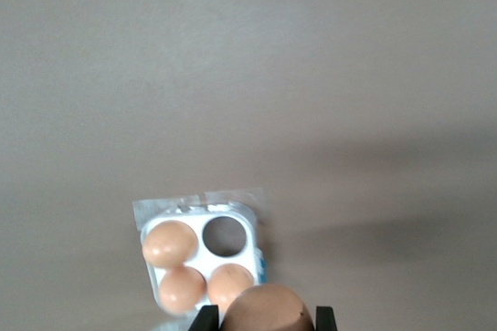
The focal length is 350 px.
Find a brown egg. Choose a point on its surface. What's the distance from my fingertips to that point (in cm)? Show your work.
Where the fingertips would meet: pixel (268, 326), depth ≈ 16.4 cm
Brown egg: pixel (171, 243), depth ≈ 30.3 cm
Ahead = object depth - fingertip depth = 30.3 - 16.4 = 13.9 cm
Right of the fingertips ≈ -9.3 cm
Down from the fingertips ≈ -2.0 cm
Distance = √(ahead² + right² + down²) = √(13.9² + (-9.3)² + (-2.0)²) = 16.8 cm
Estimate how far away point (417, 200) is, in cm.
32.7
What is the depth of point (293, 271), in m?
0.355
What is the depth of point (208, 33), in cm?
29.7
